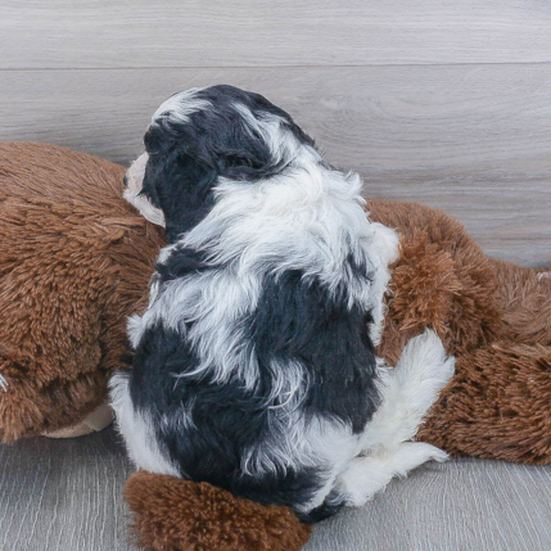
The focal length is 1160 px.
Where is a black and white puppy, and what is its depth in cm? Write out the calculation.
Position in the image: (265, 317)
Edges: (203, 90), (323, 518)
Span in pixels = √((323 - 203)² + (518 - 90)²) = 445 px
Actual span ≈ 23.9 cm
Depth = focal length × actual span / span in pixels = 1160 × 23.9 / 445 = 62.3 cm
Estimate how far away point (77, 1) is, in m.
0.755
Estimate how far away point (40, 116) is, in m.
0.781
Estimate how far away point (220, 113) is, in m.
0.634
